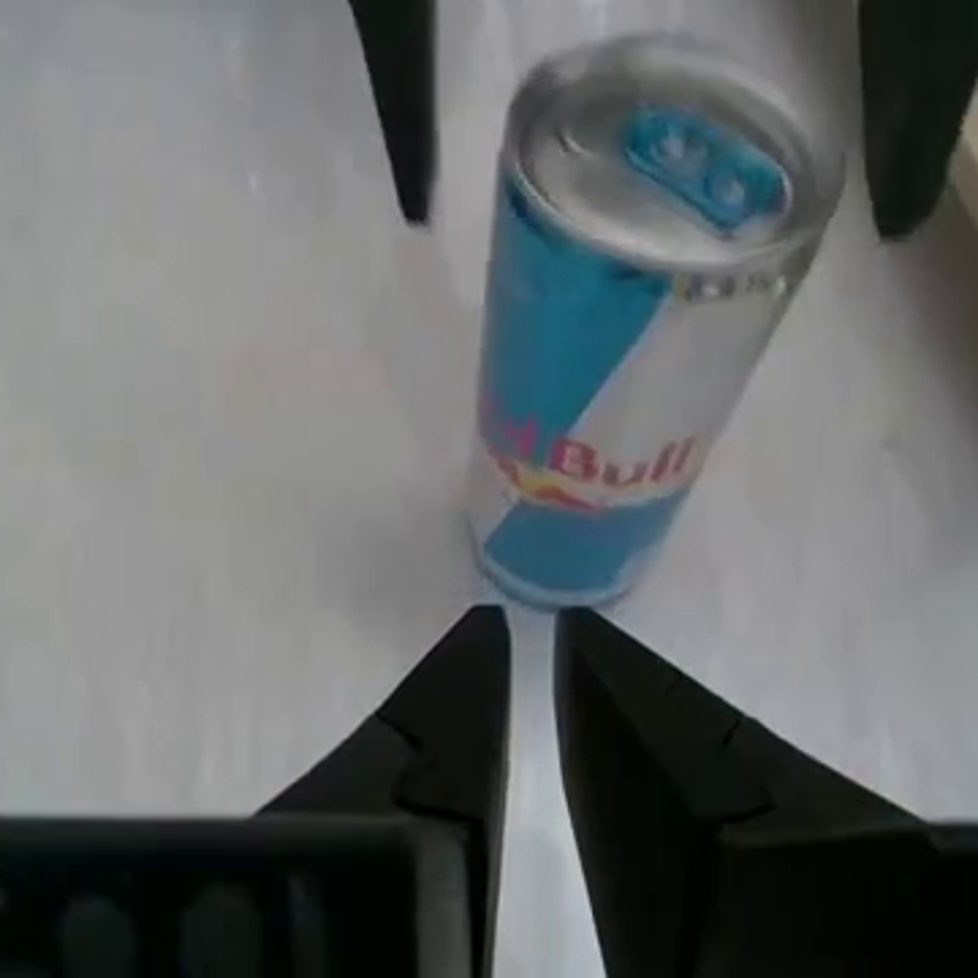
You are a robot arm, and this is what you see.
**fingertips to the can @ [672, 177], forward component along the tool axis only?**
0.041 m in the pointing direction.

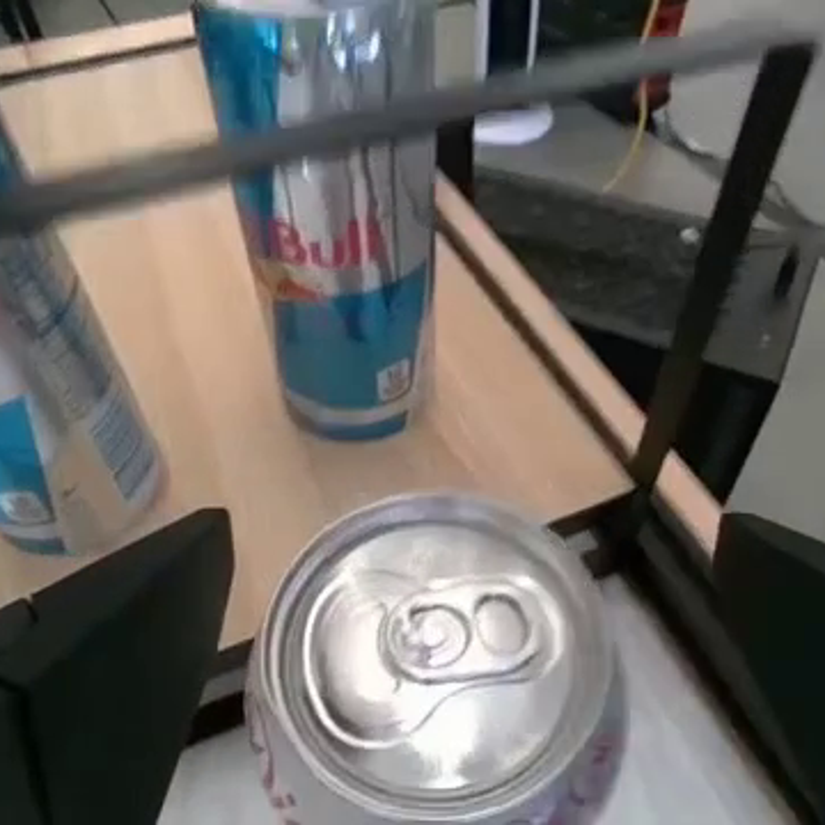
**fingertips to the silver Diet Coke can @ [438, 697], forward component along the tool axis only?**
0.021 m in the pointing direction.

